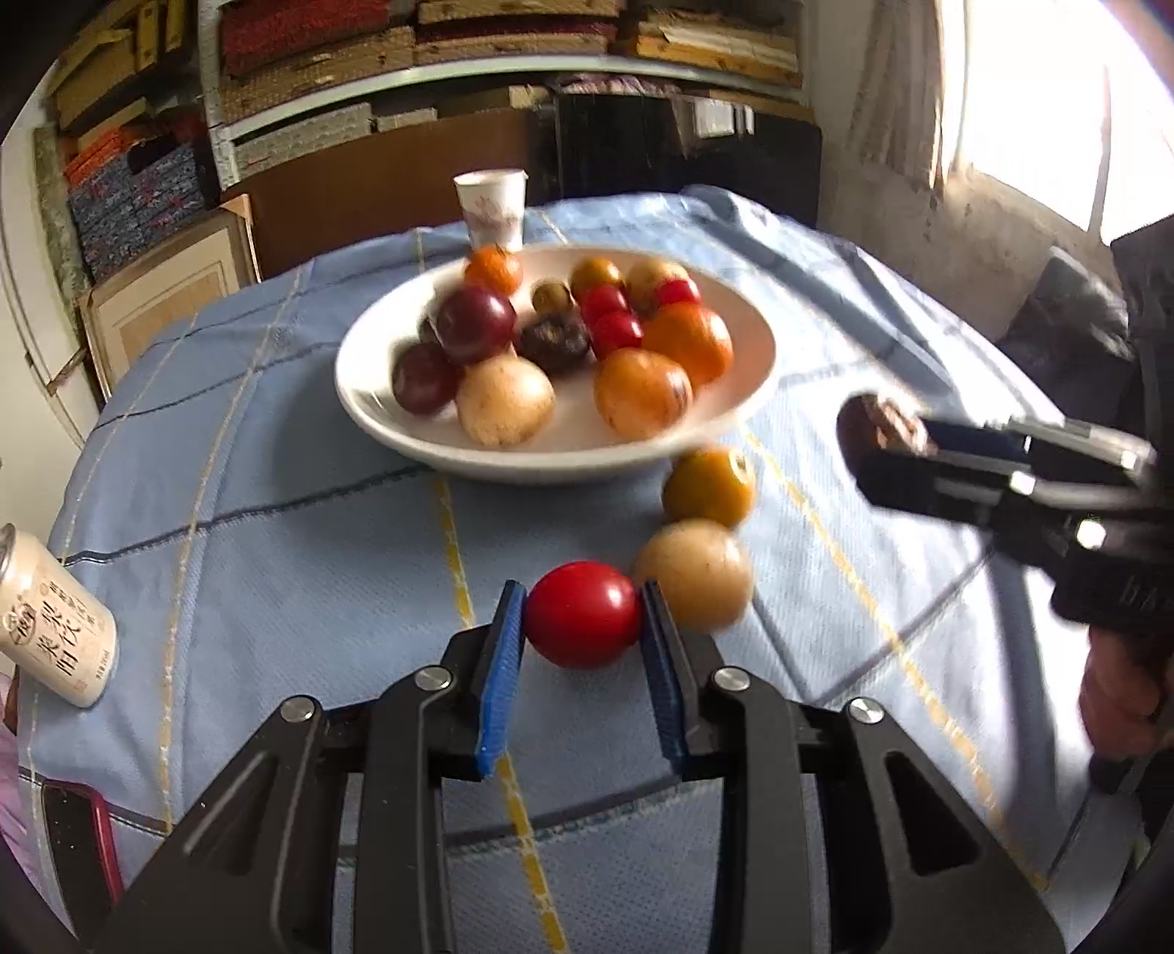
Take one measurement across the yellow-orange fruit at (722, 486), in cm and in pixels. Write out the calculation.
Physical size ≈ 3.5 cm
Edges: (667, 478), (755, 491)
Apparent size = sqrt((755 - 667)^2 + (491 - 478)^2) = 89 px
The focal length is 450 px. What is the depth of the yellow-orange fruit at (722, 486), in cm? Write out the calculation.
Depth = focal length * physical size / apparent size = 450 * 3.5 / 89 = 17.7 cm
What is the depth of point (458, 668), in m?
0.085
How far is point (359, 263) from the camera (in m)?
0.429
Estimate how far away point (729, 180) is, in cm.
117.3
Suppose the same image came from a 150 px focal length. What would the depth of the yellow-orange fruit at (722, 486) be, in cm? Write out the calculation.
Depth = focal length * physical size / apparent size = 150 * 3.5 / 89 = 5.9 cm
